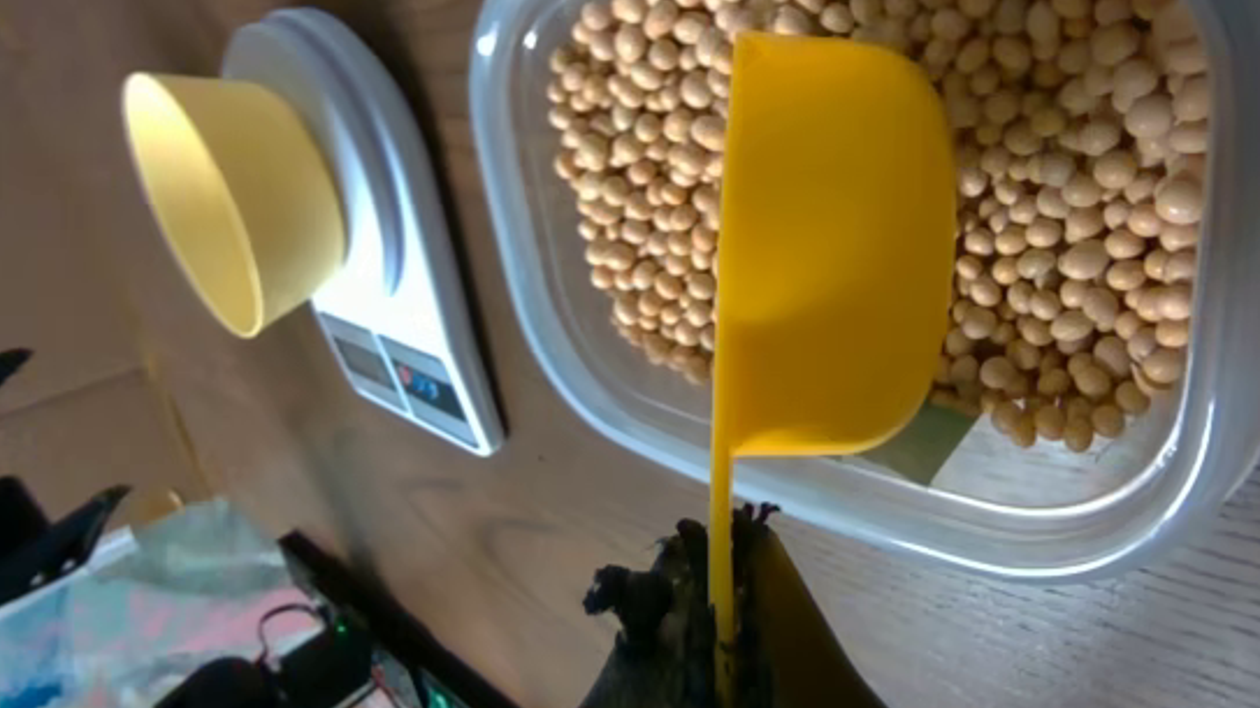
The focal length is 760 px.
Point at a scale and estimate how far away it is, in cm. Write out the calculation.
Location: (388, 302)
Endpoints: (284, 10), (451, 439)
Apparent size = sqrt((451 - 284)**2 + (439 - 10)**2) = 460 px
Real size ~ 21.9 cm
Depth = focal length * real size / apparent size = 760 * 21.9 / 460 = 36.2 cm
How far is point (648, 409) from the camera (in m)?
0.188
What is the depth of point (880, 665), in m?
0.269
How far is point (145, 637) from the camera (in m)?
1.050
